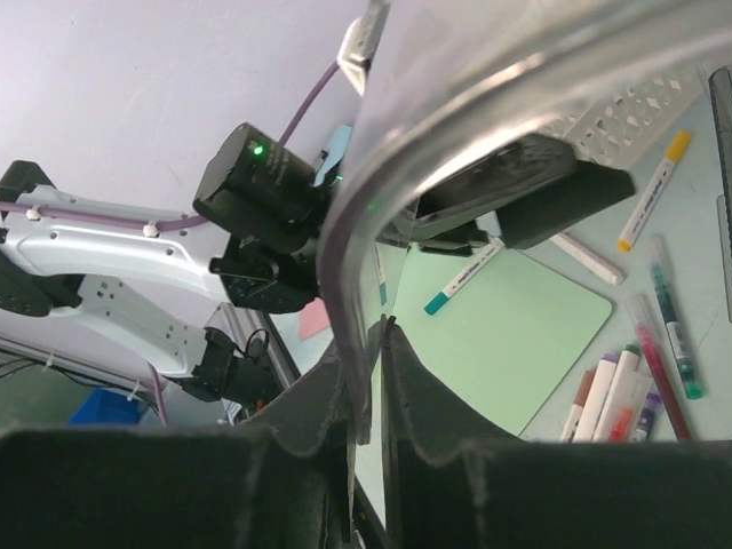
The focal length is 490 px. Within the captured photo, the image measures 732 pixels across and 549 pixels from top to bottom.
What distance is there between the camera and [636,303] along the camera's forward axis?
0.406 meters

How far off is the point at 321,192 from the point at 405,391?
261 millimetres

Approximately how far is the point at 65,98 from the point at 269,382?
1.741 feet

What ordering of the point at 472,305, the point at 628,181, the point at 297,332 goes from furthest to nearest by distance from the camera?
1. the point at 297,332
2. the point at 472,305
3. the point at 628,181

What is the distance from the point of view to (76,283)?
0.473 meters

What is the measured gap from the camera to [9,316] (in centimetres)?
86.5

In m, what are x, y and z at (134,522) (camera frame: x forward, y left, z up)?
(0.030, 0.014, -0.015)

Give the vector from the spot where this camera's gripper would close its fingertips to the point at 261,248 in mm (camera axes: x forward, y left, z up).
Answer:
(212, 77, 36)

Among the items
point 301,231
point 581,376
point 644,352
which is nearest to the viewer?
point 301,231

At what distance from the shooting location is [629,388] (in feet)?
1.235

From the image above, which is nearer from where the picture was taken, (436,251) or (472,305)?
(436,251)

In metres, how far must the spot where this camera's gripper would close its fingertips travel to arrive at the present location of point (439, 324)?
0.415

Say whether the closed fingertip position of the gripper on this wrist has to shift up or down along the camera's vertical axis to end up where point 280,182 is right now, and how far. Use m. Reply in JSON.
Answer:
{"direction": "up", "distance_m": 0.076}

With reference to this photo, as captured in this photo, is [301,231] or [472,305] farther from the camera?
[472,305]

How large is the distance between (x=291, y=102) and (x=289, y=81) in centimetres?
3.5

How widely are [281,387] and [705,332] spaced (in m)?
0.528

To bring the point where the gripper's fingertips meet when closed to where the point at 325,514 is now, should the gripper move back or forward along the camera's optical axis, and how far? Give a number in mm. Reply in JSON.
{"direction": "back", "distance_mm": 94}

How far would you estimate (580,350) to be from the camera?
0.421 metres

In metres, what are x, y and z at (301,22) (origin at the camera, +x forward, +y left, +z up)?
(0.835, 0.110, 0.428)

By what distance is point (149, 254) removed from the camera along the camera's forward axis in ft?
1.268

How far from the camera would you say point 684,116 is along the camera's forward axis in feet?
1.486

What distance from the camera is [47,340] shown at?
0.907 meters

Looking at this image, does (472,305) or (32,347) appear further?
(32,347)

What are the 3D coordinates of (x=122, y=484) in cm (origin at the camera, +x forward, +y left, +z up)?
(3.1, 1.5, -1.3)

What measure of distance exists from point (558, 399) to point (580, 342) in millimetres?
53

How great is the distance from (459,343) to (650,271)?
0.196 m

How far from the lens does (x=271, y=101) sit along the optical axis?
0.874 metres
